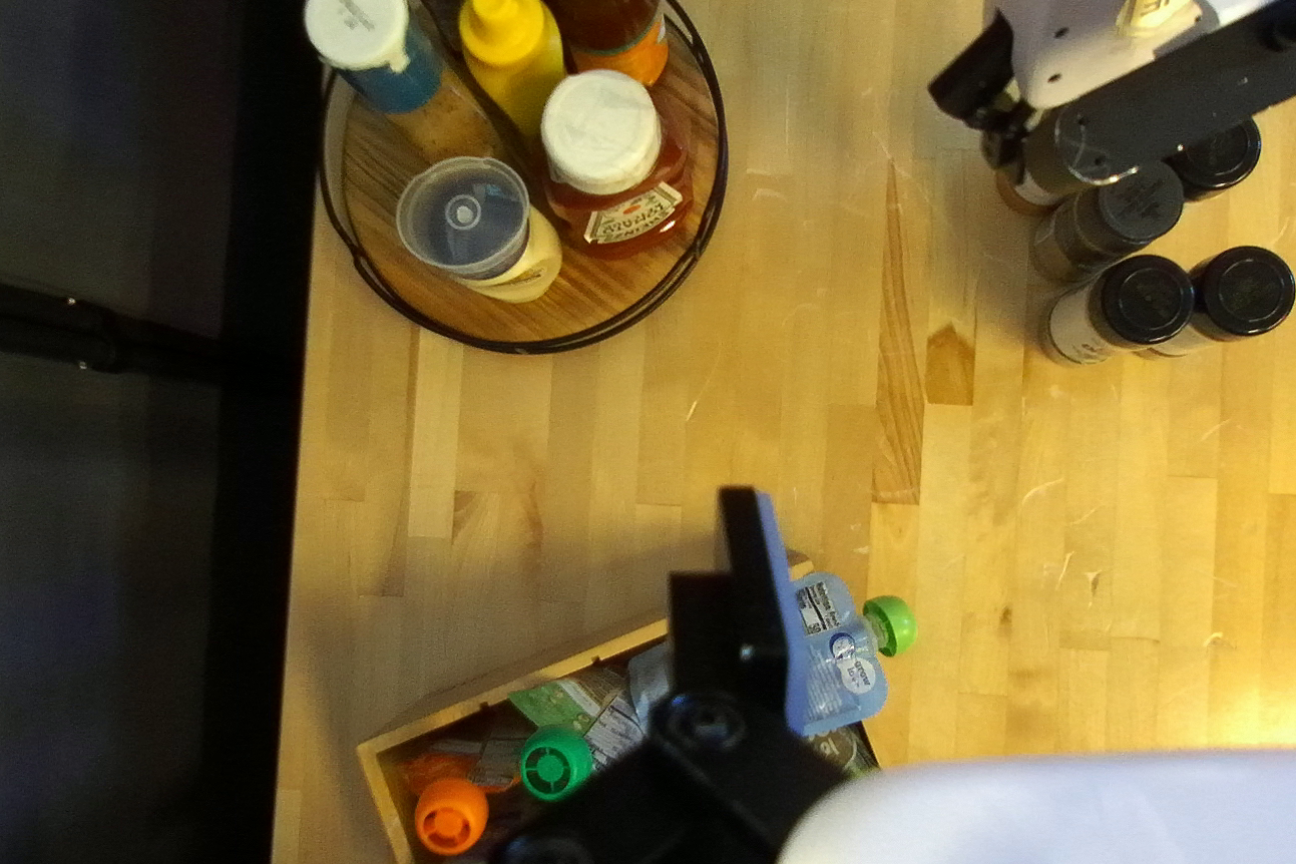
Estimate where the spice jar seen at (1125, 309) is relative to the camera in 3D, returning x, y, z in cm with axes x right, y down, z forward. (24.4, -7.0, 51.7)
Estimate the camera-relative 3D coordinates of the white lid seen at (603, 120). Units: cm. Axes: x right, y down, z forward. (-1.1, -14.7, 46.9)
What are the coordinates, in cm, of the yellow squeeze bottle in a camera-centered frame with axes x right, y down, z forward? (-5.4, -19.1, 48.2)
